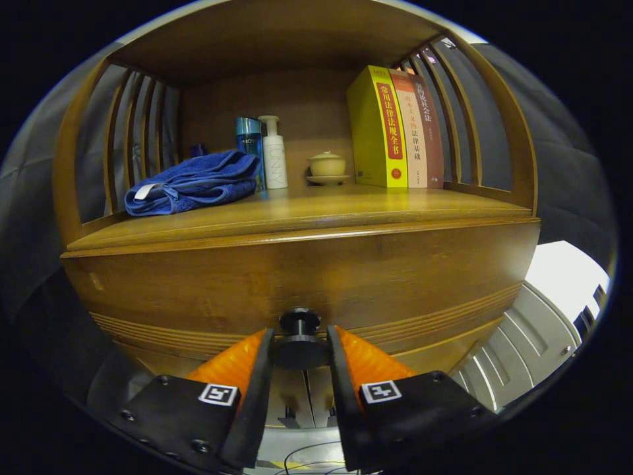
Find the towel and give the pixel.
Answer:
(194, 183)

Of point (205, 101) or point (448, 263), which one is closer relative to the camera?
point (448, 263)

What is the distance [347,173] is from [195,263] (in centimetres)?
41.6

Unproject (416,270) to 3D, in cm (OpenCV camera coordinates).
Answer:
(7.0, 2.6, 13.8)

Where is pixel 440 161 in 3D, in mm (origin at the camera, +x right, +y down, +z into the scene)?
(219, -153, 313)

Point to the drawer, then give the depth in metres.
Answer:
(302, 277), 0.132 metres

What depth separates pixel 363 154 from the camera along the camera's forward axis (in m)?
0.393

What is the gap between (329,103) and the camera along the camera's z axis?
414 mm

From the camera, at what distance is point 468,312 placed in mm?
155

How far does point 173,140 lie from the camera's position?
365 mm

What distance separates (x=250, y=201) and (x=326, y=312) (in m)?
0.170

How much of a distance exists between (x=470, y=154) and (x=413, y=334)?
29.5 cm

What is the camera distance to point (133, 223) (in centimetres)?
18.3

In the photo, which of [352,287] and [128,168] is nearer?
[352,287]

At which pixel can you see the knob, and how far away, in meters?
[300,343], 0.109 meters

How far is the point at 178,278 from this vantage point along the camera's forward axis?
123 mm

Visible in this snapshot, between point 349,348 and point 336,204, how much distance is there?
0.125 m

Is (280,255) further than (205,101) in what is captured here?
No

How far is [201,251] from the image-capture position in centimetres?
12.0

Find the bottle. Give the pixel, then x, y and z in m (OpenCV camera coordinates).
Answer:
[249, 142], at (-0.126, -0.214, 0.367)

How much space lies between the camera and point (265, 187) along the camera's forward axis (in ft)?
1.388
